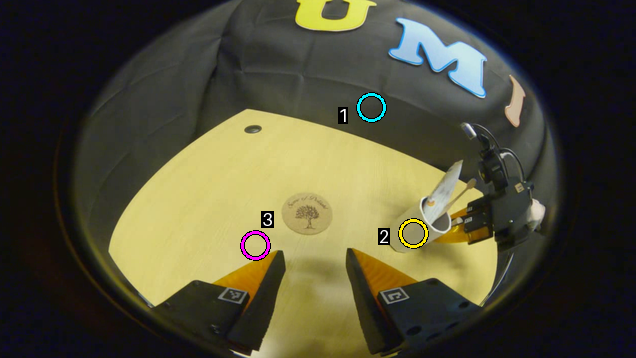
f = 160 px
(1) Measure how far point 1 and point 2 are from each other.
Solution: About 20.4 inches, straight-line.
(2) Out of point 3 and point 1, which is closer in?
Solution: Point 3 is closest.
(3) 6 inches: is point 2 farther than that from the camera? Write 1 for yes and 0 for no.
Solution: 1
